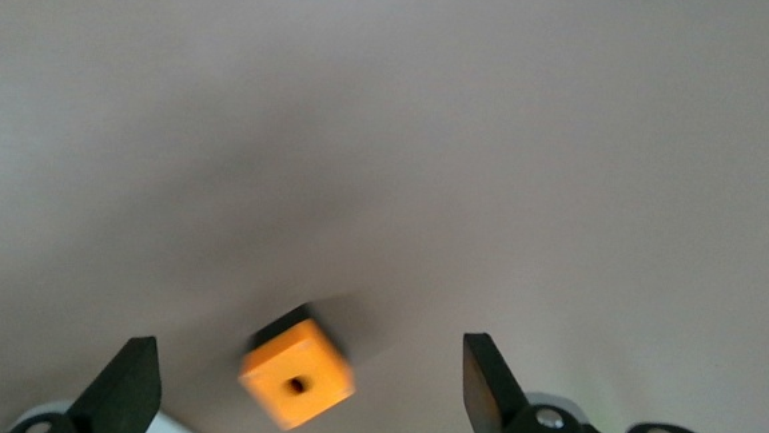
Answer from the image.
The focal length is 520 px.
> How far should I advance the hand so its fingertips are level with the orange cube near (x=298, y=382)?
1) 31.4 centimeters 2) 19.3 centimeters
1) 31.4 centimeters
> I'm aiming for the orange cube near (x=298, y=382): left or right from here?
1) right 2) left
2) left
> In the tool frame, what's the up/down move from the current aim to the orange cube near (x=298, y=382)?
1) up 19.9 centimeters 2) down 19.9 centimeters
2) down 19.9 centimeters
